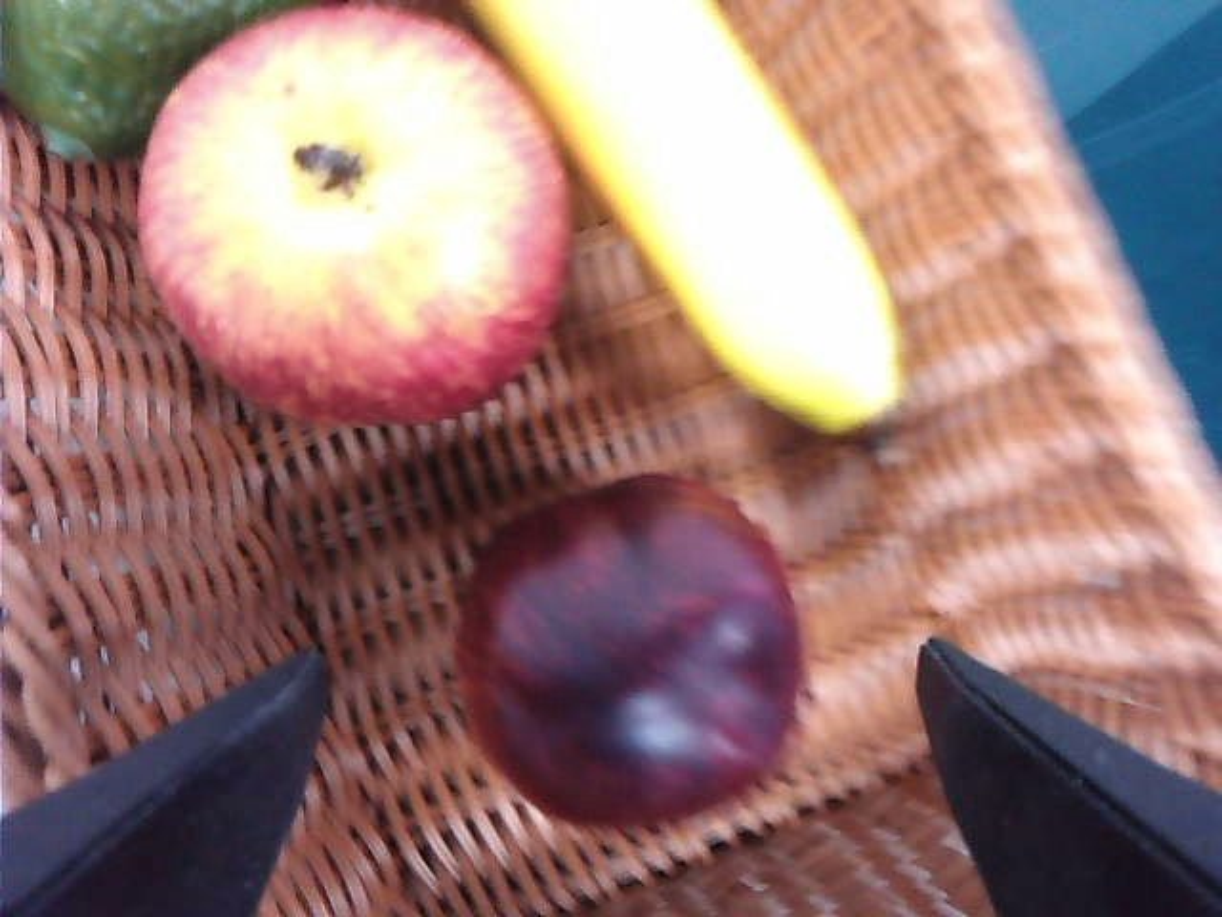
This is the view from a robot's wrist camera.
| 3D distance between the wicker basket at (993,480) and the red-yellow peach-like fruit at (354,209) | 127 millimetres. |
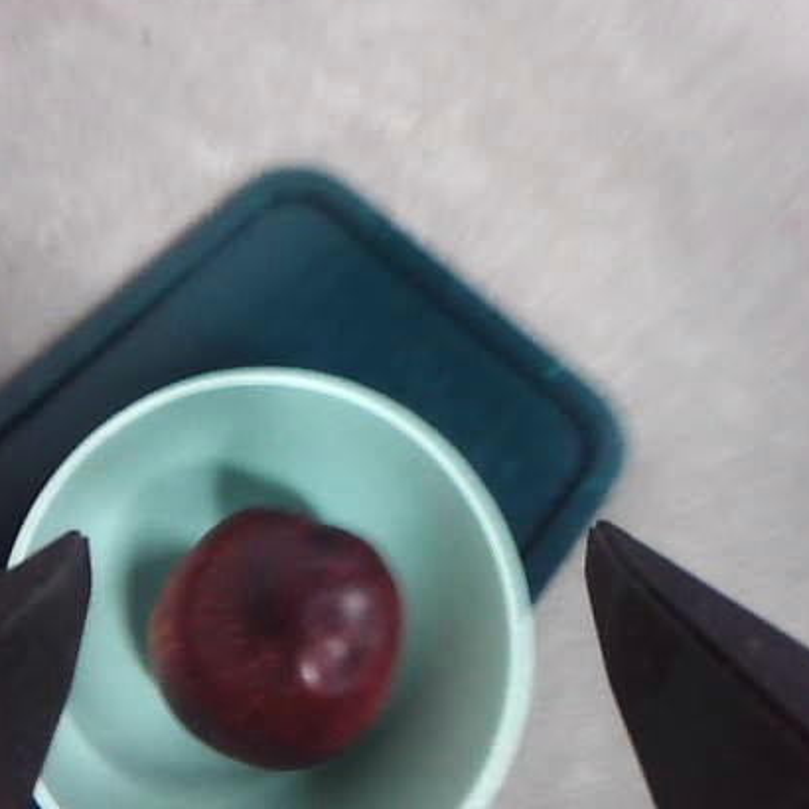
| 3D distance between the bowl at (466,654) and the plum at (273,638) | 55 millimetres. |
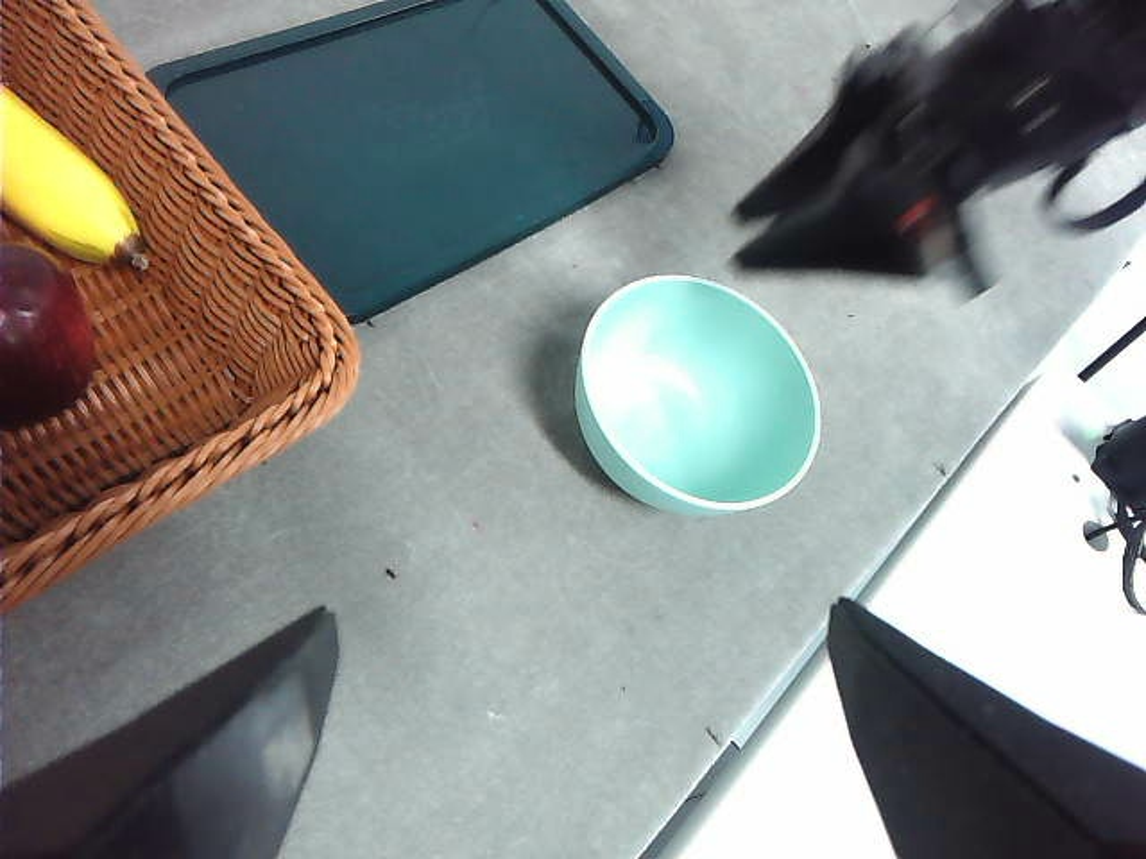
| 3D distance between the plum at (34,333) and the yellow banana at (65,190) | 72 millimetres. |
